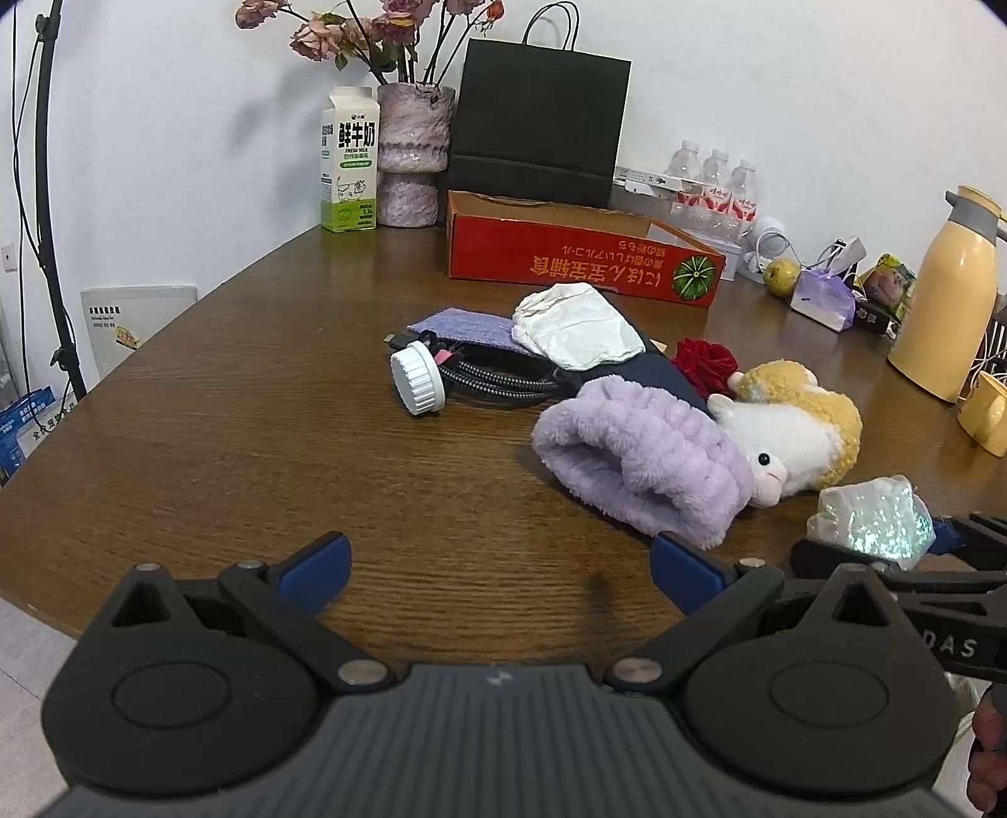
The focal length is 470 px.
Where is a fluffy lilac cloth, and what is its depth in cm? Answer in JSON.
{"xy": [630, 450], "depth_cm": 18.3}
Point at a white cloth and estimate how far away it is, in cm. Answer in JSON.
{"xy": [568, 324], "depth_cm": 30.2}
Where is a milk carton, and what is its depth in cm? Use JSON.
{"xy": [351, 117], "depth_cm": 55.2}
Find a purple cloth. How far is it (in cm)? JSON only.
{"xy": [456, 324], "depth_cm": 32.8}
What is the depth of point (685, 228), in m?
0.736
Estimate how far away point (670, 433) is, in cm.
18.5
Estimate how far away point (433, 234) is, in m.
0.668
